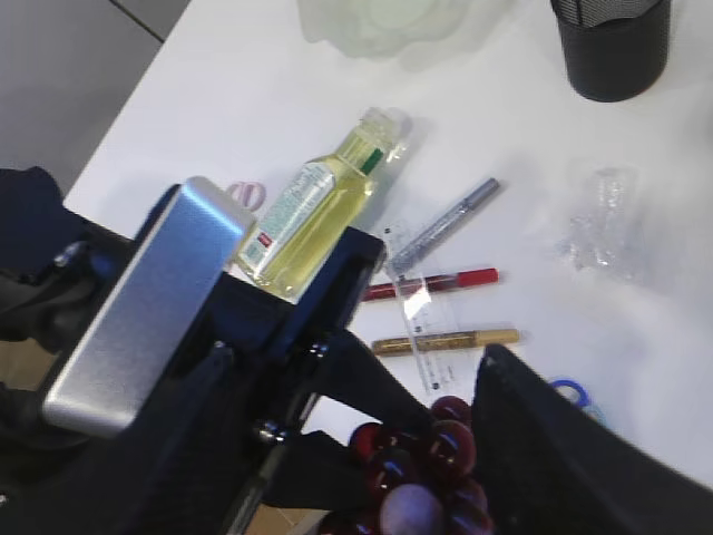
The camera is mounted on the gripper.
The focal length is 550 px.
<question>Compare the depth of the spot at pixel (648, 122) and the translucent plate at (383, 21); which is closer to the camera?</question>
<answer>The spot at pixel (648, 122)</answer>
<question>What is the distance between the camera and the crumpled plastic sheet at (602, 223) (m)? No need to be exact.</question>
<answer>0.45 metres</answer>
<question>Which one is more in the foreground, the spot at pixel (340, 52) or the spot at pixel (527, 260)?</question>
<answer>The spot at pixel (527, 260)</answer>
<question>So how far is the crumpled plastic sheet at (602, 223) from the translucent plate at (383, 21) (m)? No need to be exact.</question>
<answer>0.33 metres</answer>
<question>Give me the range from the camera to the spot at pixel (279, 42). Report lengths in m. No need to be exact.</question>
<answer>0.70 metres</answer>
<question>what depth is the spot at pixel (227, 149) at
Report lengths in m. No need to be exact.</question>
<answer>0.68 metres</answer>
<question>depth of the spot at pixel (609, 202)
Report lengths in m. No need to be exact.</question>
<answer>0.45 metres</answer>
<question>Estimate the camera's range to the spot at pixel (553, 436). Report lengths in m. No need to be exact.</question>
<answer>0.08 metres</answer>
